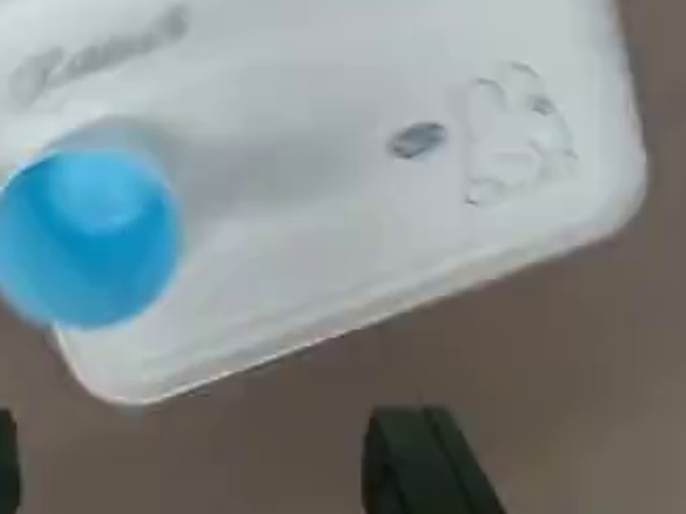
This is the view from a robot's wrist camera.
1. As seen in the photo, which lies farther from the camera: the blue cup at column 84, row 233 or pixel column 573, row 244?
Pixel column 573, row 244.
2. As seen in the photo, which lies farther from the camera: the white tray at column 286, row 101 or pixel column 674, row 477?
Pixel column 674, row 477.
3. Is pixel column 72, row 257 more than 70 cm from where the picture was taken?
No.
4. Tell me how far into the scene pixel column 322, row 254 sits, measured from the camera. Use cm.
41.8 cm.
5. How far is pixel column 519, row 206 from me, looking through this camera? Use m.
0.429 m.
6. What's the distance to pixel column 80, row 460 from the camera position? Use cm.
43.8 cm.
